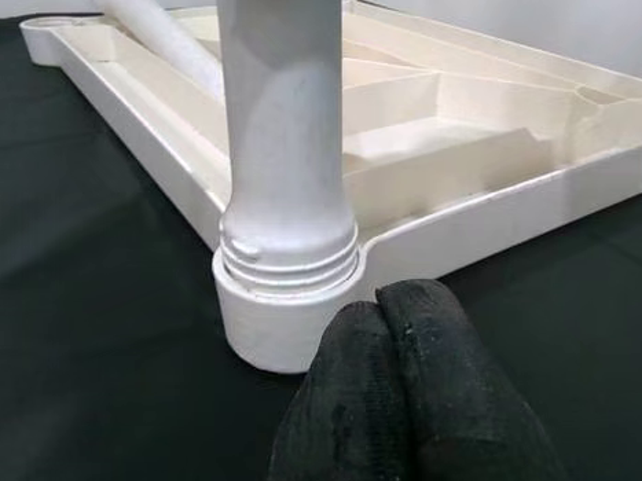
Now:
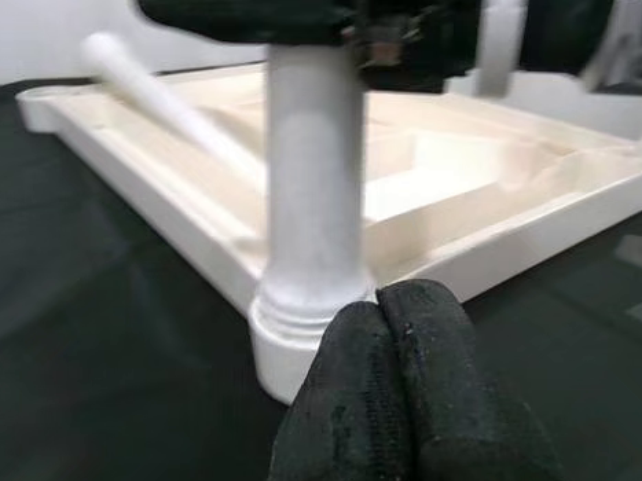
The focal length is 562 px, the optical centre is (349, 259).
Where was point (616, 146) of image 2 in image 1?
out of view
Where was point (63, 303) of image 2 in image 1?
[66, 245]
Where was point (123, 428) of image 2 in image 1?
[125, 383]
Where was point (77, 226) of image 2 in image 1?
[83, 164]
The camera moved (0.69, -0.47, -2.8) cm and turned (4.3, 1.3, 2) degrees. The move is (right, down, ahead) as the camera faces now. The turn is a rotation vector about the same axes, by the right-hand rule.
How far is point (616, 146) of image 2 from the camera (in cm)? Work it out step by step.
In image 1: out of view, so can't triangulate
Depth by eye ≈ 45.5 cm
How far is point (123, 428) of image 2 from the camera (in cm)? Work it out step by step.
In image 1: (125, 383)
Lens distortion: small
Without the rotation = (125, 383) rotated by (-4.3, -1.3, -2) degrees = (111, 438)
Parallax in x = 111 - 123 = -12 px
Pixels from centre = 111 - 349 = -238 px
Depth = (focal length * move right - pixels from centre * move ahead) / parallax = (562 * 0.69 - (-238) * (-2.8)) / (-12) = (387.78 - 666.4) / (-12) = -278.62 / (-12) = 23.2 cm
